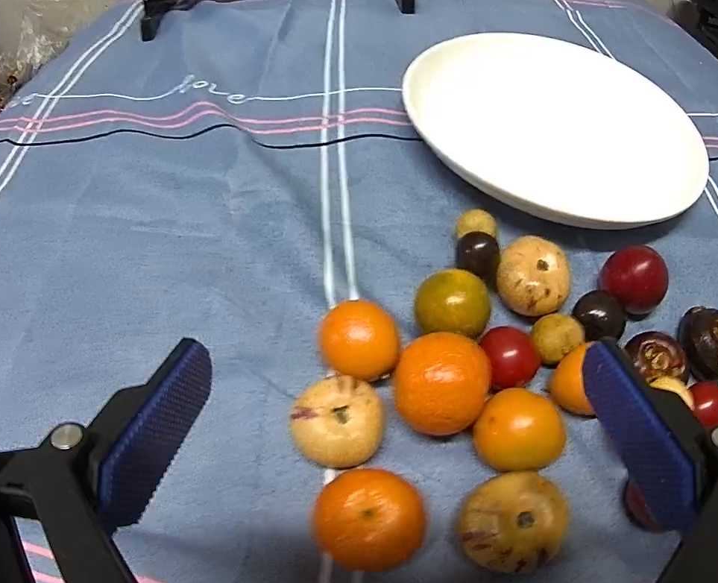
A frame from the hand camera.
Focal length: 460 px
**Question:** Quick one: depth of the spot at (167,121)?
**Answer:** It's roughly 34.2 centimetres from the lens.

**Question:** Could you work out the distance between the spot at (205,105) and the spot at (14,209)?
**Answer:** Roughly 18.7 centimetres in a straight line.

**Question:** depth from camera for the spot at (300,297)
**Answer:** Depth: 25.3 centimetres.

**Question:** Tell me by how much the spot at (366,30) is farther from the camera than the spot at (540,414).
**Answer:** Roughly 27.3 centimetres.

